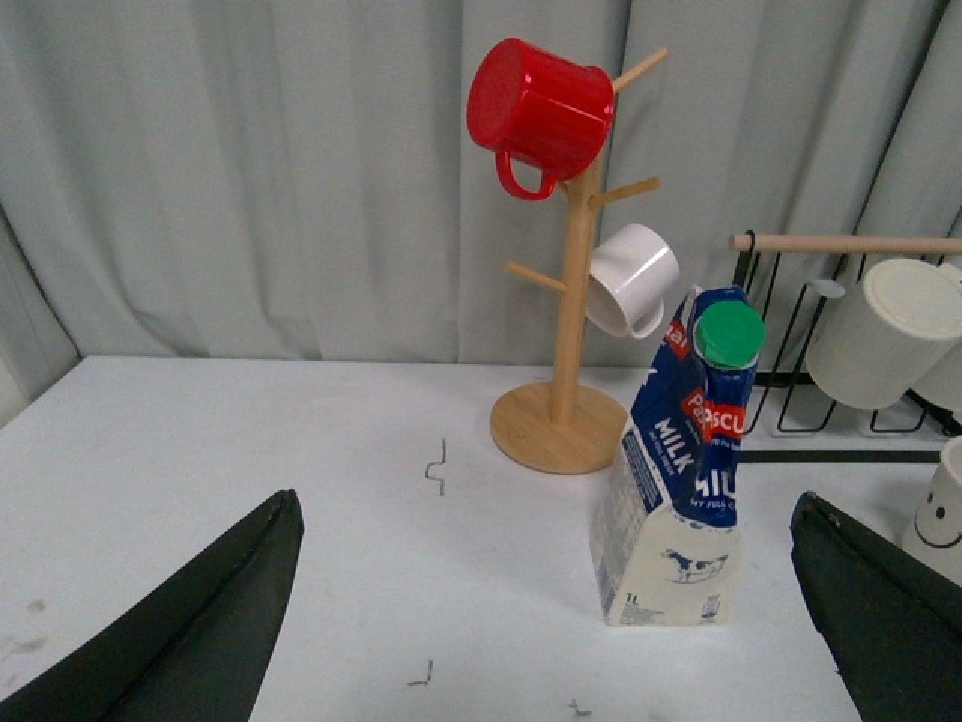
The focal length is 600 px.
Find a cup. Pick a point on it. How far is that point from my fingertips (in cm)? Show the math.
Where the fingertips would meet: pixel (533, 496), depth ~ 10.2 cm
Cup: pixel (633, 266), depth ~ 46.3 cm
Ahead = object depth - fingertip depth = 46.3 - 10.2 = 36.1 cm
Right of the fingertips ~ 10.9 cm
Down from the fingertips ~ -10.1 cm
Straight-line distance = sqrt(ahead**2 + right**2 + down**2) = sqrt(36.1**2 + 10.9**2 + (-10.1)**2) = 39.0 cm
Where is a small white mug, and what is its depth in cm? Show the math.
Location: (896, 324)
Edge pixels: (849, 292), (926, 372)
Size in the image = sqrt((926 - 849)**2 + (372 - 292)**2) = 111 px
True size ~ 7.8 cm
Distance from the camera = focal length * true size / size in the image = 600 * 7.8 / 111 = 42.2 cm
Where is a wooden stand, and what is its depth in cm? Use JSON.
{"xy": [559, 427], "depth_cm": 52.4}
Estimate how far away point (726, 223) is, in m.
0.536
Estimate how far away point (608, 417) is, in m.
0.541
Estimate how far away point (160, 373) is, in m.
0.617
